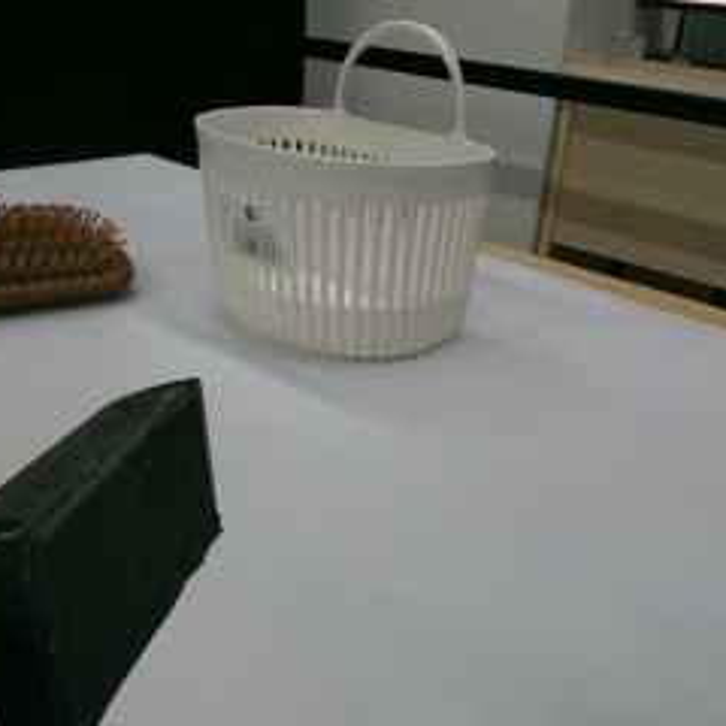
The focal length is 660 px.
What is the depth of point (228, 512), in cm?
22.8
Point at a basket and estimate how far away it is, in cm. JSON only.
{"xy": [343, 195], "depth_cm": 29.1}
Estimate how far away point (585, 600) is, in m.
0.210
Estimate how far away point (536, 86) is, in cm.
116.2
